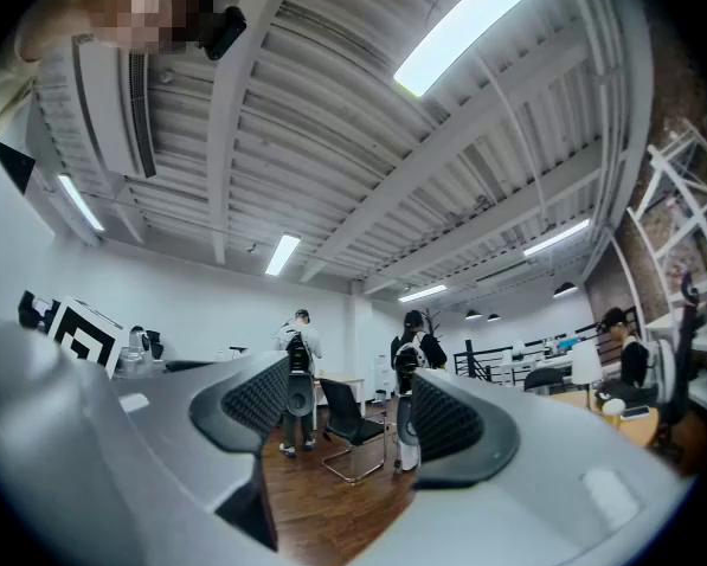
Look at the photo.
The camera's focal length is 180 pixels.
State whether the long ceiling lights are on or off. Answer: They are on.
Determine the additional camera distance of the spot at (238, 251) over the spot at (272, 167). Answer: 1.51 m
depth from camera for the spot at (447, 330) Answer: 3.79 m
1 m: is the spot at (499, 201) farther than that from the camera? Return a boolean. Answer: True
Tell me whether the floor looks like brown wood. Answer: Yes, the floor looks like brown wood.
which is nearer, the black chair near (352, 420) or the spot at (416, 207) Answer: The black chair near (352, 420)
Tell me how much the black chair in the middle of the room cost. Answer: Can't tell from the photo.
